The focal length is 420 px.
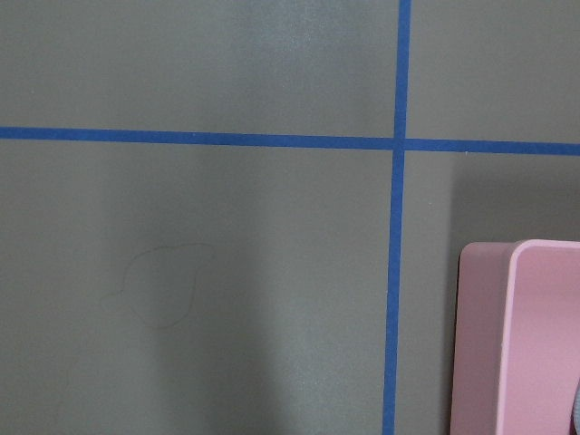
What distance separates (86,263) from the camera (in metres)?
0.360

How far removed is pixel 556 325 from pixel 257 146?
0.294 metres

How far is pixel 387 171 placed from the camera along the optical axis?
35.4 cm

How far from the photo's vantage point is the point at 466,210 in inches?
13.91

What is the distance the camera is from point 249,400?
35.9 centimetres

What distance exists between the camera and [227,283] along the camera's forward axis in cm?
35.8

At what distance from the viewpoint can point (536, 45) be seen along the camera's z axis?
350 millimetres

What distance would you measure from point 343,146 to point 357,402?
21.9 centimetres

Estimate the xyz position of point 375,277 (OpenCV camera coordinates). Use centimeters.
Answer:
(7.2, 5.2, 35.5)

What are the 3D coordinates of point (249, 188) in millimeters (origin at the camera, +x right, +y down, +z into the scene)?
(-35, -23, 356)

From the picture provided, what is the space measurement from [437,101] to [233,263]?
220 millimetres

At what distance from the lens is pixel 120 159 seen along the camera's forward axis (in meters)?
0.358

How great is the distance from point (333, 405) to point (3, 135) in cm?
36.6

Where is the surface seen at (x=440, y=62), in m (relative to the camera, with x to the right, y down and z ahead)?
(0.126, -0.129, 0.352)

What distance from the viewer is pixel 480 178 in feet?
1.157

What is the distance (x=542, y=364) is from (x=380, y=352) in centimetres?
13.6

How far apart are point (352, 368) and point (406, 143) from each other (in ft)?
0.643

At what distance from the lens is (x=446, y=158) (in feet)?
1.158
